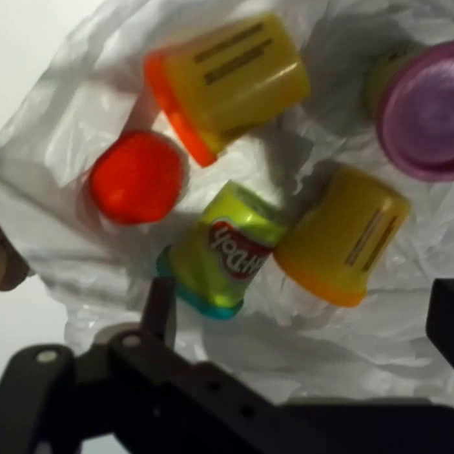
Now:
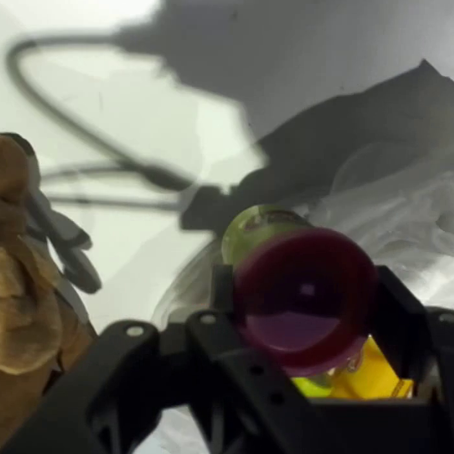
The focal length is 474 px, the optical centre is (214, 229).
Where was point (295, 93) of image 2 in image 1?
out of view
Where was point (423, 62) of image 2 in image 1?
out of view
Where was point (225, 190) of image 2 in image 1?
out of view
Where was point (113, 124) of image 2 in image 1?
out of view
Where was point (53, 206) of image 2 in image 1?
out of view
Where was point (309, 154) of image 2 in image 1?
out of view
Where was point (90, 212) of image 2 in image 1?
out of view
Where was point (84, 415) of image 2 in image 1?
on the gripper
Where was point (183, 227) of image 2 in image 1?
out of view
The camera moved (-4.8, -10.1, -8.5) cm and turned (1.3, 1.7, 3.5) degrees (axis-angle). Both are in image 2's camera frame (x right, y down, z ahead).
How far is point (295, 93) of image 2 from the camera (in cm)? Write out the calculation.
In image 1: out of view, so can't triangulate
Estimated depth ~ 25.1 cm
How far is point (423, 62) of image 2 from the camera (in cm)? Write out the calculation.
In image 1: out of view, so can't triangulate
Estimated depth ~ 24.2 cm
